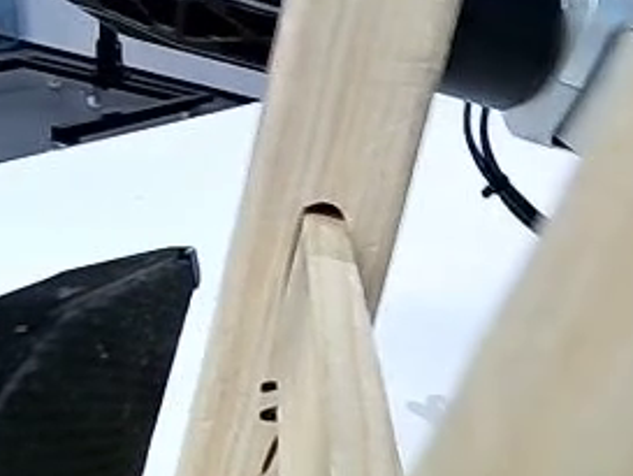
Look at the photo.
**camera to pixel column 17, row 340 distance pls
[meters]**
0.071 meters

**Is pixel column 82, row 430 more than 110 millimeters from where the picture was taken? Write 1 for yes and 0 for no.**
0

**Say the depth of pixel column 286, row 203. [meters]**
0.141 meters

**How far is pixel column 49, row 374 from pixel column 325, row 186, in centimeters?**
7.7 centimeters

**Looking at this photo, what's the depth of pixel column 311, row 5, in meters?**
0.137 meters

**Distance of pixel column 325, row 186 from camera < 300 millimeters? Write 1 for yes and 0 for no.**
1

